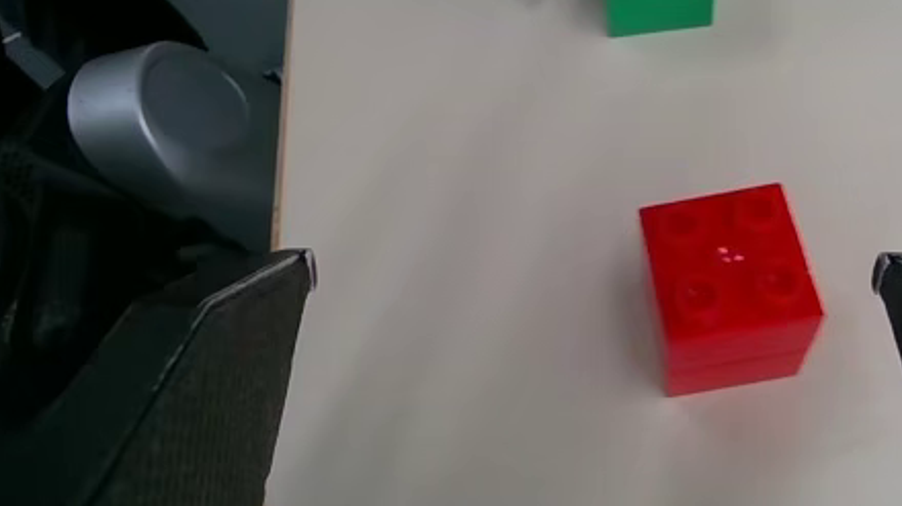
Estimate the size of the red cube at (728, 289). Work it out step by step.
Real size ~ 3.1 cm
Opposite edges: (654, 302), (812, 275)
Size in the image = sqrt((812 - 654)**2 + (302 - 275)**2) = 160 px
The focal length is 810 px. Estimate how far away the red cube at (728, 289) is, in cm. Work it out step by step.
Depth = focal length * real size / size in the image = 810 * 3.1 / 160 = 15.7 cm
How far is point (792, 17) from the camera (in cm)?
24.0
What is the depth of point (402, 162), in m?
0.233
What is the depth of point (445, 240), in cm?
21.7
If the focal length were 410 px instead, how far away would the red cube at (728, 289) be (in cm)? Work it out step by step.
Depth = focal length * real size / size in the image = 410 * 3.1 / 160 = 7.9 cm
